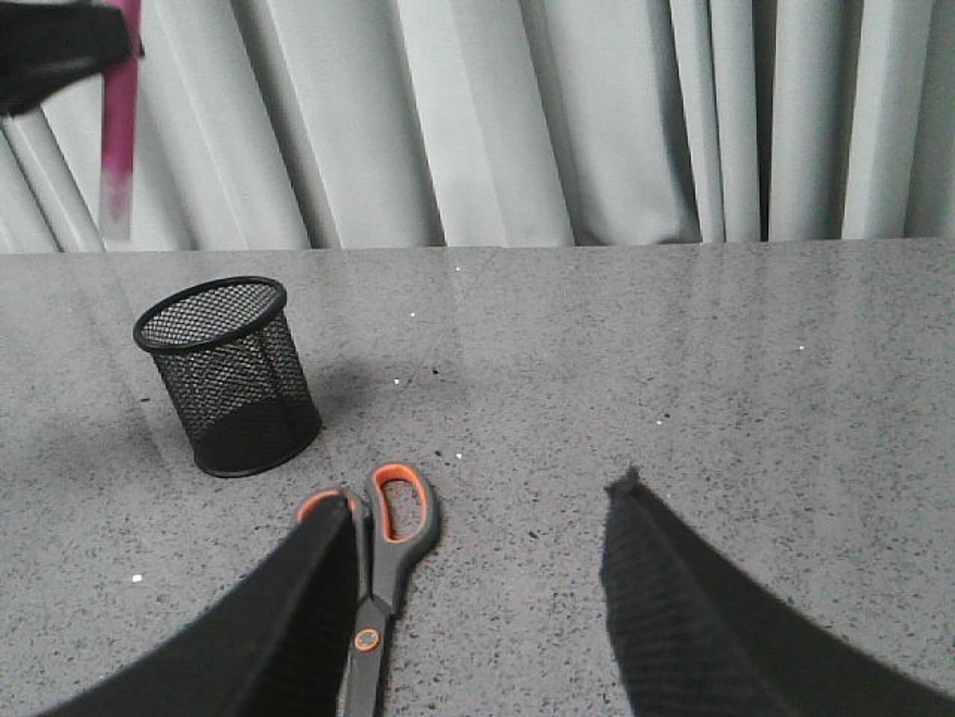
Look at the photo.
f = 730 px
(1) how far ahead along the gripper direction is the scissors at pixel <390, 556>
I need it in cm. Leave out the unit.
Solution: 20.3
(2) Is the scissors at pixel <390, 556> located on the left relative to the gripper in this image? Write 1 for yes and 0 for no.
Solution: 1
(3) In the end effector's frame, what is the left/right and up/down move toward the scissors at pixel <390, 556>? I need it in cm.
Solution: left by 4.4 and down by 15.4
